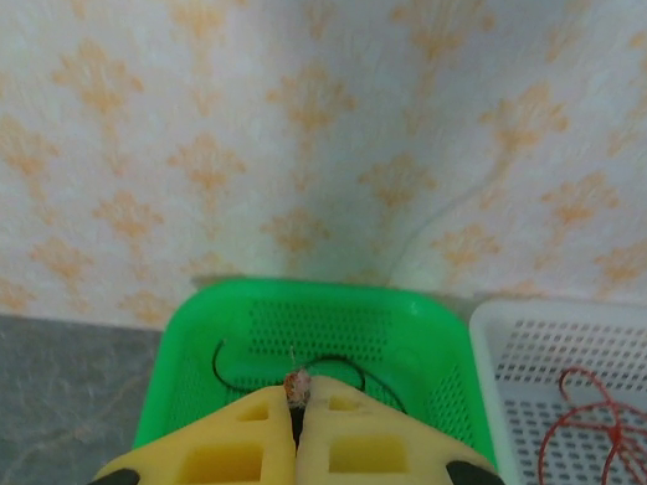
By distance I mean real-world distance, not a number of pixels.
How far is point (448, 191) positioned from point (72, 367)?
15.37 inches

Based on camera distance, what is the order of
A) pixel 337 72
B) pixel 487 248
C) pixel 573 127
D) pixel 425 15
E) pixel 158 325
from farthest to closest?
1. pixel 158 325
2. pixel 487 248
3. pixel 573 127
4. pixel 337 72
5. pixel 425 15

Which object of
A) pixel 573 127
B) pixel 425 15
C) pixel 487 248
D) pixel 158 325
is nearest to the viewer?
pixel 425 15

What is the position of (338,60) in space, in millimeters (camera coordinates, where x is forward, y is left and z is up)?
(301, -9, 114)

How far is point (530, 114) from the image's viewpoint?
0.327 metres

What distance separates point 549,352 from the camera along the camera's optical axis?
48.0 cm

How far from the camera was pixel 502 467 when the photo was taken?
1.148 feet

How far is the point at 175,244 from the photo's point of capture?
424mm

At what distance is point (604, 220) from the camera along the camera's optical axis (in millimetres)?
394

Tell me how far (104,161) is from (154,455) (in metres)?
0.340

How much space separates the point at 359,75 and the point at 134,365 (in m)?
0.356

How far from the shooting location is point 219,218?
401 mm

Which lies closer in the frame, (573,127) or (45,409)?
(573,127)

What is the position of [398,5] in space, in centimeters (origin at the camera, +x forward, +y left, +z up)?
(27.7, -4.3, 13.6)

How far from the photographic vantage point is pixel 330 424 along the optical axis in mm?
75

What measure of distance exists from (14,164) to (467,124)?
33.8 cm

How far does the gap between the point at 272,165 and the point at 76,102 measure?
0.143 m

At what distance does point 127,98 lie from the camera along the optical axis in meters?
0.322

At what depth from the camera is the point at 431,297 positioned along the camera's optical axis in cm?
46.9

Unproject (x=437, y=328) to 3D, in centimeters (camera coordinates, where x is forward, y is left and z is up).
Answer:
(44.6, -10.2, -7.7)

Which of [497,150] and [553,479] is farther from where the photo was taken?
[553,479]

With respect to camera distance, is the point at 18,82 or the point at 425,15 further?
the point at 18,82

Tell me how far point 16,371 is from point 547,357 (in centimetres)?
51.4
